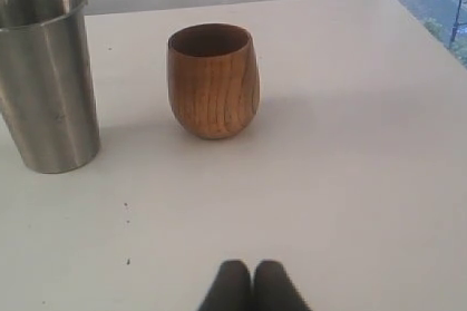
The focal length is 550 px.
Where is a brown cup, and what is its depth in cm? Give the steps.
Location: (212, 80)
Opposite edges: (209, 23), (217, 140)
Apparent size = √((217 − 209)² + (140 − 23)²) = 117 px
Physical size ≈ 9.7 cm
Distance = focal length × physical size / apparent size = 550 × 9.7 / 117 = 45.6 cm
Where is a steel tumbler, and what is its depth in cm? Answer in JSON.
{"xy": [31, 78], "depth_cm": 38.2}
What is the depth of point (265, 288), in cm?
10.6
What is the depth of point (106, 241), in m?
0.382
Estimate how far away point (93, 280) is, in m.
0.353
